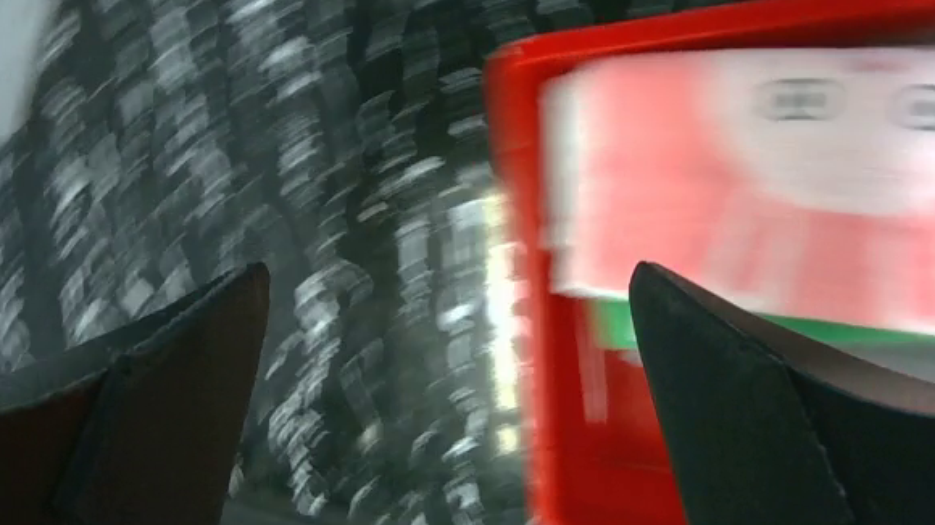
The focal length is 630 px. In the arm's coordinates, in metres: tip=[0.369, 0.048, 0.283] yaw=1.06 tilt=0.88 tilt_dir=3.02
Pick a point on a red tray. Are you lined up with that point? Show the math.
Red tray: pixel (602, 485)
Spot straight below the gripper: (613, 202)
Gap right in the picture: about -0.011 m
Gap up in the picture: about -0.178 m
Picture right, in the arm's axes = (cos(yaw), sin(yaw)) = (cos(1.06), sin(1.06)) = (0.489, 0.872)
Picture up, in the arm's axes = (-sin(yaw), cos(yaw)) = (-0.872, 0.489)
Move = gap right * picture right + gap up * picture up = -0.011 * (0.489, 0.872) + (-0.178) * (-0.872, 0.489) = (0.150, -0.097) m
Target = tip + move = (0.369, 0.048) + (0.150, -0.097) = (0.519, -0.049) m
Distance to move = sqrt(0.150^2 + (-0.097)^2) = 0.179 m
Lined up (within 0.02 m)? 0.179 >= 0.02, so no
